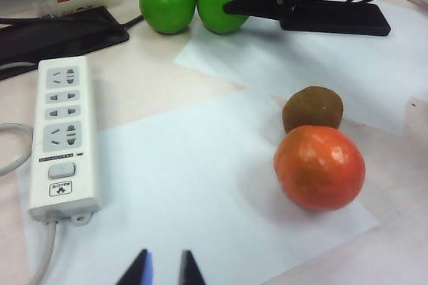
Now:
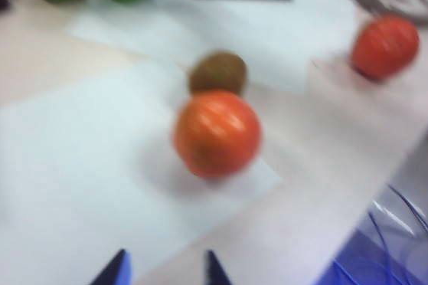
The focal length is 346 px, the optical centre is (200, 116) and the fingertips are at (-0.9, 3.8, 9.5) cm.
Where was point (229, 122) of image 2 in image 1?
[335, 154]
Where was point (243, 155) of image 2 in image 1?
[346, 189]
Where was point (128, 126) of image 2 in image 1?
[228, 150]
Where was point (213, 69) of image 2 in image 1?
[309, 103]
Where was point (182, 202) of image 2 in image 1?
[281, 229]
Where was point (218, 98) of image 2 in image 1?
[321, 132]
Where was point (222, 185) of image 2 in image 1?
[320, 220]
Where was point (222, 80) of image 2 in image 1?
[318, 115]
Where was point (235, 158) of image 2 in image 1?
[339, 192]
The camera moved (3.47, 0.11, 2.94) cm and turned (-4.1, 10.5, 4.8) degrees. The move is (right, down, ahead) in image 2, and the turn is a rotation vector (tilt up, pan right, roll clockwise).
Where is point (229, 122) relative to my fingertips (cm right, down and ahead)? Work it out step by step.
Match in image 1: (335, 154)
Lens distortion: small
Corrected for the turn = (335, 154) rotated by (4.1, -10.5, -4.8) degrees = (267, 120)
Disparity in x = 267 - 229 = 38 px
Pixels from centre = 267 - 200 = 67 px
Depth = (focal length * move right - pixels from centre * move ahead) / disparity = (346 * 3.47 - 67 * 2.94) / 38 = (1200.62 - 196.98) / 38 = 1003.64 / 38 = 26.4 cm
Right of the camera = (x - centre x) * depth / focal length = (229 - 200) * 26.4 / 346 = 2.2 cm
Down from the camera = (y - centre y) * depth / focal length = (122 - 116) * 26.4 / 346 = 0.5 cm
Offset = (right, down, depth) - fingertips = (2.2, 0.5, 26.4) - (-0.9, 3.8, 9.5) = (3.1, -3.3, 16.9) cm
Between the fingers? no
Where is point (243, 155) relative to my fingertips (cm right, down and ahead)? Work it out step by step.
Match in image 1: (346, 189)
Lens distortion: small
Corrected for the turn = (346, 189) rotated by (4.1, -10.5, -4.8) degrees = (279, 151)
Disparity in x = 279 - 243 = 36 px
Pixels from centre = 279 - 200 = 79 px
Depth = (focal length * move right - pixels from centre * move ahead) / disparity = (346 * 3.47 - 79 * 2.94) / 36 = (1200.62 - 232.26) / 36 = 968.36 / 36 = 26.9 cm
Right of the camera = (x - centre x) * depth / focal length = (243 - 200) * 26.9 / 346 = 3.3 cm
Down from the camera = (y - centre y) * depth / focal length = (155 - 116) * 26.9 / 346 = 3.0 cm
Offset = (right, down, depth) - fingertips = (3.3, 3.0, 26.9) - (-0.9, 3.8, 9.5) = (4.2, -0.8, 17.4) cm
Between the fingers? no
